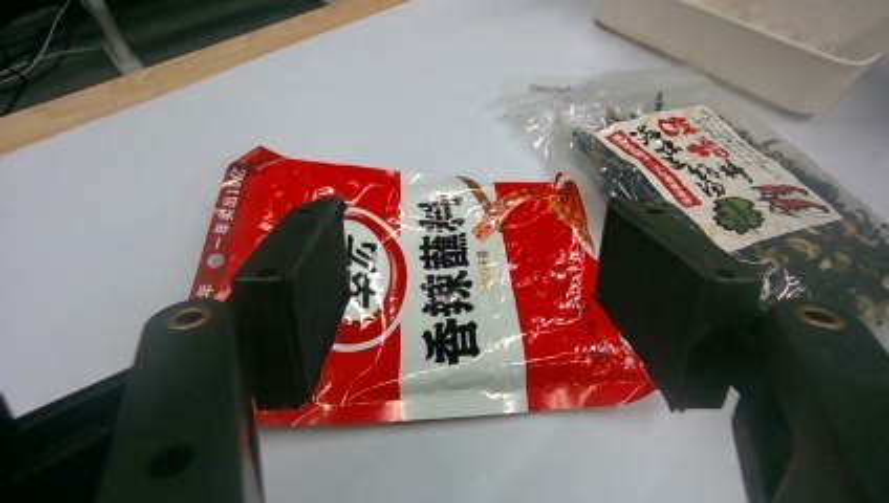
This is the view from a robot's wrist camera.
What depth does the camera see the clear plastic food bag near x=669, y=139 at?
Roughly 30.1 centimetres
